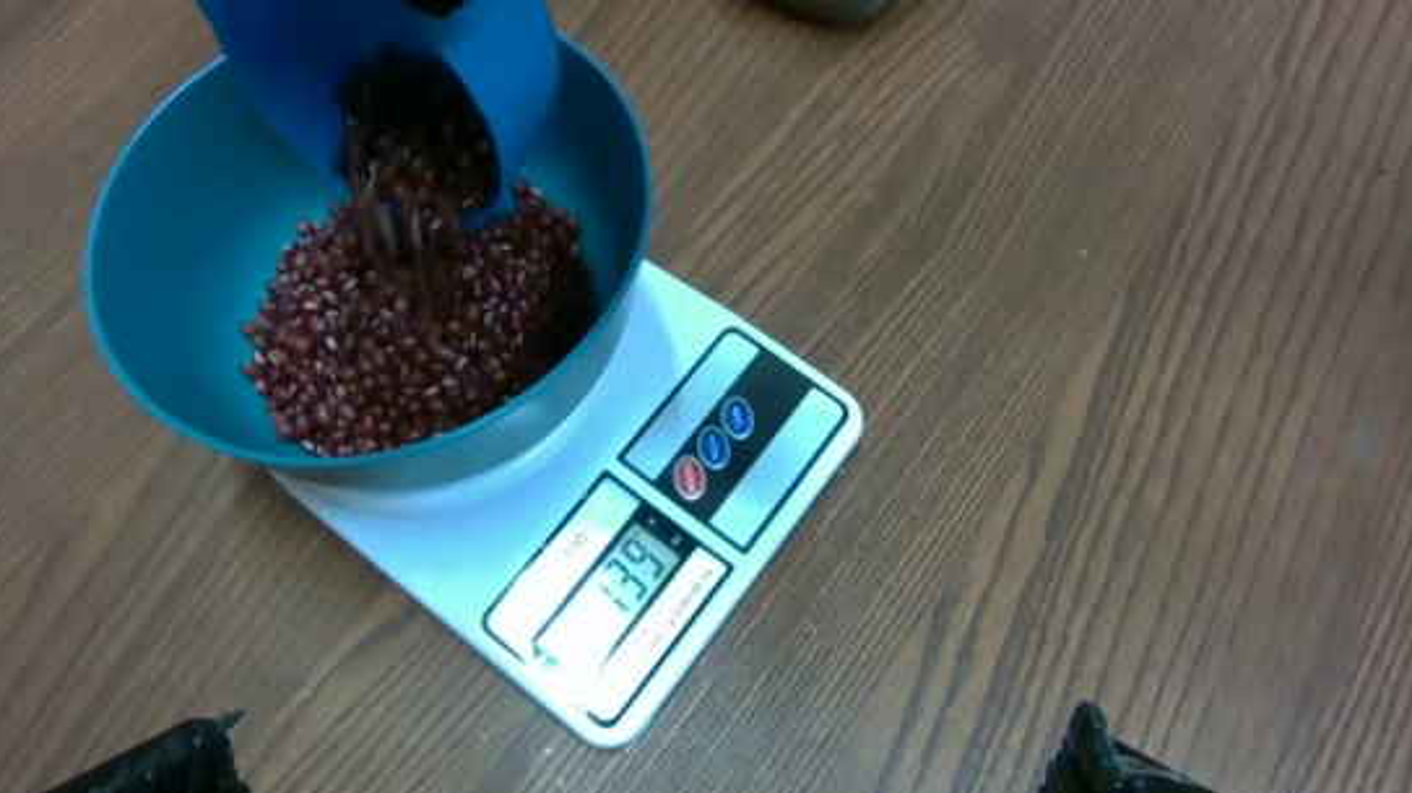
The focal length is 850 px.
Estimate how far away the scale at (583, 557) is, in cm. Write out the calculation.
True size ≈ 14.9 cm
Edges: (445, 621), (711, 301)
Apparent size = √((711 - 445)² + (621 - 301)²) = 416 px
Distance = focal length · true size / apparent size = 850 · 14.9 / 416 = 30.4 cm
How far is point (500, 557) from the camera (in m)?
0.284
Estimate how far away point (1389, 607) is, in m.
0.280
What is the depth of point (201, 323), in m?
0.278
